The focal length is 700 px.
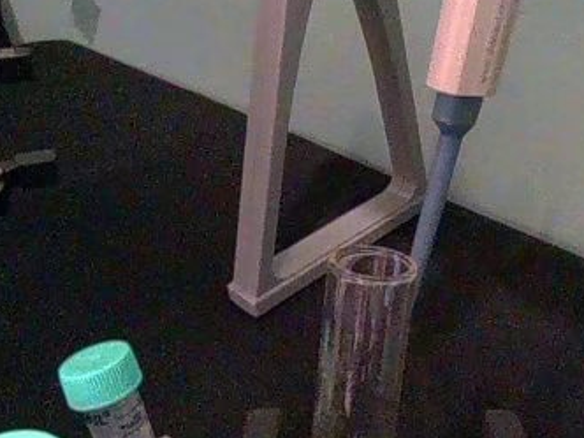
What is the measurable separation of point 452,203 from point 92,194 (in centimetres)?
27.1

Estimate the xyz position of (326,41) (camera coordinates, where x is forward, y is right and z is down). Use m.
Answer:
(0.529, 0.027, -0.136)

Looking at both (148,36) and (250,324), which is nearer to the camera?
(250,324)

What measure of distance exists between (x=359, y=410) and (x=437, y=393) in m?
0.217

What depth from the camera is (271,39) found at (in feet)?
1.139

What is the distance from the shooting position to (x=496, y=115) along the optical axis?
0.438 meters

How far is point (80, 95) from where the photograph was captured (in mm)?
704

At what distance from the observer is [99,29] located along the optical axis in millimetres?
796

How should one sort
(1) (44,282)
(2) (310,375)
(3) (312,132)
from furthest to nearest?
(3) (312,132), (1) (44,282), (2) (310,375)

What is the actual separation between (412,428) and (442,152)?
14.0cm

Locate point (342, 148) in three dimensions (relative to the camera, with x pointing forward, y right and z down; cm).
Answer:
(56.7, 4.2, -5.8)

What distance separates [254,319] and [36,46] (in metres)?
0.586

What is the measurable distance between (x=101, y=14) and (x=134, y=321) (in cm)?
47.8

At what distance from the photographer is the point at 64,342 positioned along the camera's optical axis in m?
0.402

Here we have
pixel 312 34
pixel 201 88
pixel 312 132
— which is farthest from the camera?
pixel 201 88

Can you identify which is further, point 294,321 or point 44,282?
point 44,282

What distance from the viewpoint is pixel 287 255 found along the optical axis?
43.2 centimetres

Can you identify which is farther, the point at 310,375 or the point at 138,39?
the point at 138,39

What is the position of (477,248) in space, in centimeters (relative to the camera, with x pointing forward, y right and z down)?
(44.4, 12.1, 2.0)

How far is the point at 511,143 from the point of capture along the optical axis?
438mm

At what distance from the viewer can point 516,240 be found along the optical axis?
447 mm

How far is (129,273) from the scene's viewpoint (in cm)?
45.3

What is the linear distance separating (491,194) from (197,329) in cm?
21.6
